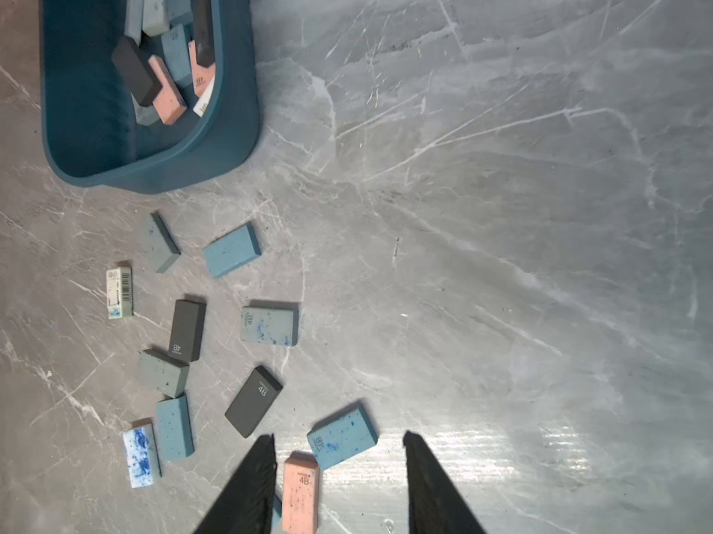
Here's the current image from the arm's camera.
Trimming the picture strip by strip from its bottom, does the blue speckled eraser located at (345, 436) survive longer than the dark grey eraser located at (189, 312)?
no
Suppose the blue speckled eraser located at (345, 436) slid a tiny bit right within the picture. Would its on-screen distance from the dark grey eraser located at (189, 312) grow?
yes
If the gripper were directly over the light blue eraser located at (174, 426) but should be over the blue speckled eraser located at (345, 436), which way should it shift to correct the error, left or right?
right
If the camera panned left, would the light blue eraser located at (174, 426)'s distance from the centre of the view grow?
no
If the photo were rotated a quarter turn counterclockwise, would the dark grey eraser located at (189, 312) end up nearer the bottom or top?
bottom
